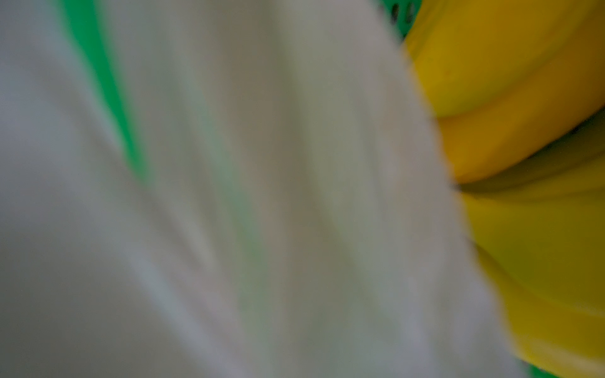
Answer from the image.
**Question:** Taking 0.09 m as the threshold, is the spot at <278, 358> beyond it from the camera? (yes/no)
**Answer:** no

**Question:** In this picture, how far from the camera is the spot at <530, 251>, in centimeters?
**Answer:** Somewhere near 6.4 cm.

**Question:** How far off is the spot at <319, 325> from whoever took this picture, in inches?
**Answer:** Somewhere near 5.3 in.

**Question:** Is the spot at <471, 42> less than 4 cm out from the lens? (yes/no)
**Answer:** no

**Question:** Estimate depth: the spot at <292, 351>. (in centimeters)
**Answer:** That's 11.3 cm.

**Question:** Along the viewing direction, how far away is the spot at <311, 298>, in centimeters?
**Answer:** Estimated at 14.0 cm.

